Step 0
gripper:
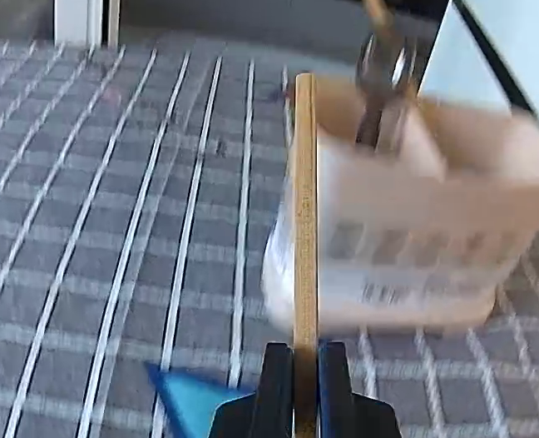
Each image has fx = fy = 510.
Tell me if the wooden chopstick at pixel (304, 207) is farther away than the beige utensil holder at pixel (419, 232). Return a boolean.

false

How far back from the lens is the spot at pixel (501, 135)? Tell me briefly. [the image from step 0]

Relative to the camera, the spot at pixel (501, 135) sits at a depth of 0.300 m.

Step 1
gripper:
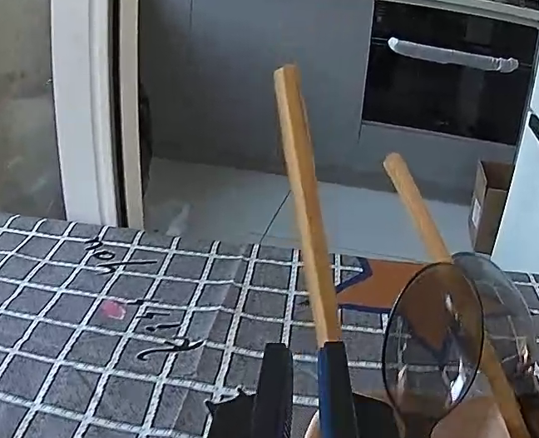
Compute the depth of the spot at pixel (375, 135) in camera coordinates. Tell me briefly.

Looking through the camera, the spot at pixel (375, 135) is about 1.860 m away.

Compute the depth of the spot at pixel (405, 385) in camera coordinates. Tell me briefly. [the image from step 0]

The spot at pixel (405, 385) lies at roughly 0.284 m from the camera.

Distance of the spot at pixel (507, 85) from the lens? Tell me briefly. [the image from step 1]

The camera is separated from the spot at pixel (507, 85) by 1.648 m.

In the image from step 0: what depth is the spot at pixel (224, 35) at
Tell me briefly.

From the lens, the spot at pixel (224, 35) is about 2.012 m away.

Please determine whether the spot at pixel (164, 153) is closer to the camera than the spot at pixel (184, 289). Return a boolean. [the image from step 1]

false

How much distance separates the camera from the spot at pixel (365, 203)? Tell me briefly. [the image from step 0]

Along the camera's viewing axis, the spot at pixel (365, 203) is 0.245 m out.

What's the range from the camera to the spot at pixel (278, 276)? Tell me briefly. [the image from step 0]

The distance between the lens and the spot at pixel (278, 276) is 0.304 m.

